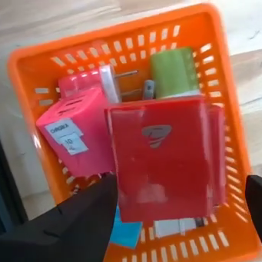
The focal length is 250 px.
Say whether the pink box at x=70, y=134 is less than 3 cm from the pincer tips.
No
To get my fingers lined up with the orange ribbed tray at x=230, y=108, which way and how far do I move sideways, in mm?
Around 27 mm right.
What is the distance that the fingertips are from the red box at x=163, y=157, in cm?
Distance is 1.5 cm.
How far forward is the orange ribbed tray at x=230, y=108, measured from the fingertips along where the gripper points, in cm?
About 3.3 cm along the axis.
